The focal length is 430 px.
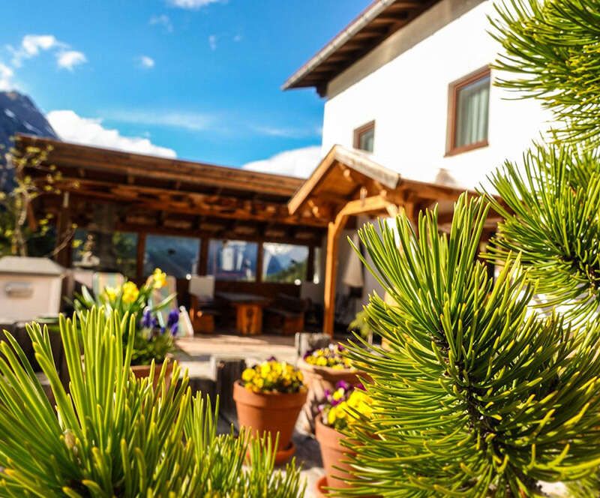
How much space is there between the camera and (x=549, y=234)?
783 millimetres

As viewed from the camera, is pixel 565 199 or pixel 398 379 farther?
pixel 565 199

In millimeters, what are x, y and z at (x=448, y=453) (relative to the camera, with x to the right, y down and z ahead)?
(174, 239, 508)

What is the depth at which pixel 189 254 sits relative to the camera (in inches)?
1918

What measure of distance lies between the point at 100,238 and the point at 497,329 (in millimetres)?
12031

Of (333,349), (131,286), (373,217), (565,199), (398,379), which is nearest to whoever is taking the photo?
(398,379)

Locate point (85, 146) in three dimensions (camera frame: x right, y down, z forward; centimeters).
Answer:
(-456, -218, 925)

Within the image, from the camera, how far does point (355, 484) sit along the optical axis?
507 mm

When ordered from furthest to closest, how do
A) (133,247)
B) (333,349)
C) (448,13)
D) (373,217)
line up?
(133,247)
(373,217)
(448,13)
(333,349)

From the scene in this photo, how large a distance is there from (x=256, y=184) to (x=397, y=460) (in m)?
10.4

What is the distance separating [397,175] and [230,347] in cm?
516

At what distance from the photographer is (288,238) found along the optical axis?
48.2 ft

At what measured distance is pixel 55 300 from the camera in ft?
22.4

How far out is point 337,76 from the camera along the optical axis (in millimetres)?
10133

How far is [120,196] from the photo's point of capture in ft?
36.1

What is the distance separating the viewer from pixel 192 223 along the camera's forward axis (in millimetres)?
13695

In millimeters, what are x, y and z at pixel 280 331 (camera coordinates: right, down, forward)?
(-547, 2258, 11938)

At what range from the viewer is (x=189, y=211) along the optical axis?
40.5 feet

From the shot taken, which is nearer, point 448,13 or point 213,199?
point 448,13

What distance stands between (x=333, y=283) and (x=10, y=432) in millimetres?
7809

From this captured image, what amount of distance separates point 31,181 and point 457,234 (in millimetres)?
11118

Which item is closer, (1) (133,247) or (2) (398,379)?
(2) (398,379)

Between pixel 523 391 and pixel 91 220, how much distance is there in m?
14.7
